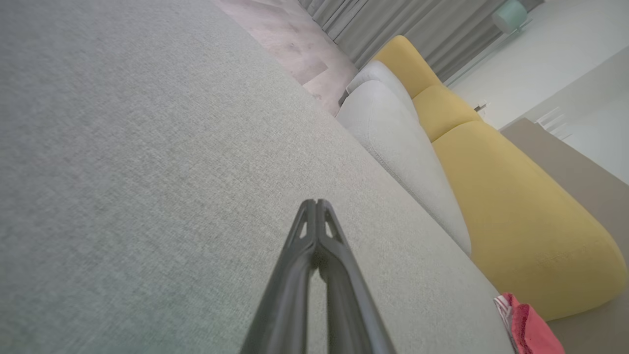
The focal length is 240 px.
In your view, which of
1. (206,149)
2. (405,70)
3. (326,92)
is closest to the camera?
(206,149)

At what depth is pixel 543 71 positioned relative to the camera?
5.657 feet

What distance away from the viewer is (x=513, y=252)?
72.0cm

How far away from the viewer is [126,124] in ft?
0.485

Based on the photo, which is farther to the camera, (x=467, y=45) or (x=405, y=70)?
(x=467, y=45)

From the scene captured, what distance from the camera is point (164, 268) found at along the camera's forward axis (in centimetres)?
12.4

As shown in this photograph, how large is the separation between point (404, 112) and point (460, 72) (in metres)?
2.533

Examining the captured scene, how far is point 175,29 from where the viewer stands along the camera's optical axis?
0.241 meters

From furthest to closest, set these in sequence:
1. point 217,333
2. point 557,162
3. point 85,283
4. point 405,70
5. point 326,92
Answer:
point 405,70 > point 326,92 > point 557,162 > point 217,333 > point 85,283

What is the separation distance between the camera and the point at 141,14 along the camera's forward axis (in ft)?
0.718

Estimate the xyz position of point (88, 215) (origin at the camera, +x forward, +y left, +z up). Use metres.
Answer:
(0.113, 0.111, -0.014)

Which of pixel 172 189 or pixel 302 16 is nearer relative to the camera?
pixel 172 189

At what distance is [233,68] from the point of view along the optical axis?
0.876ft

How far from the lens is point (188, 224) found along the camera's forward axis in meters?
0.142

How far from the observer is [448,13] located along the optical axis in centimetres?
281.8

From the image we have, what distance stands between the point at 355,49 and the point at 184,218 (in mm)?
3703

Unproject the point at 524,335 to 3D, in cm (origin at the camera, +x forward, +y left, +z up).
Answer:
(39.0, -35.9, -25.4)

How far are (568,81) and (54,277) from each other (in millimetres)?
2337

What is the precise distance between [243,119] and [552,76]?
2.341 metres

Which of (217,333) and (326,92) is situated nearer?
(217,333)

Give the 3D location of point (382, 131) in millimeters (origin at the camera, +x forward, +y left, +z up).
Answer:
(725, -206, 169)

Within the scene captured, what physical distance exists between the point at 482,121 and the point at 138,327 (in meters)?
1.838

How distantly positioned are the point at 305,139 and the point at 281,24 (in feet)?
6.830
